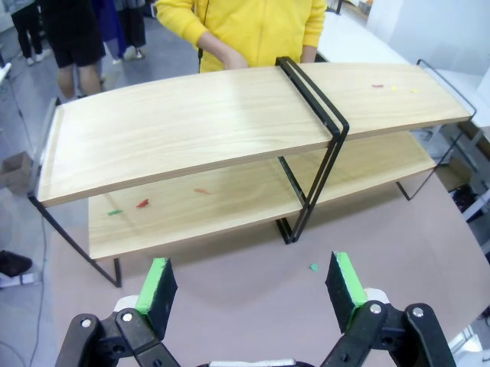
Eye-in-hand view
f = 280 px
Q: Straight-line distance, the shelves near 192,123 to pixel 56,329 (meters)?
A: 0.55 metres.
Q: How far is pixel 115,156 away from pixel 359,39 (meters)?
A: 1.58 metres.
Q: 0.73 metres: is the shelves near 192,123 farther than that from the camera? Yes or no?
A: No.
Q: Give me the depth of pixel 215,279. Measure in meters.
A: 0.58 metres.
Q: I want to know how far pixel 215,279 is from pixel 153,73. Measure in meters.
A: 2.34 metres.
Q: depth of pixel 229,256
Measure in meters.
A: 0.61 metres.
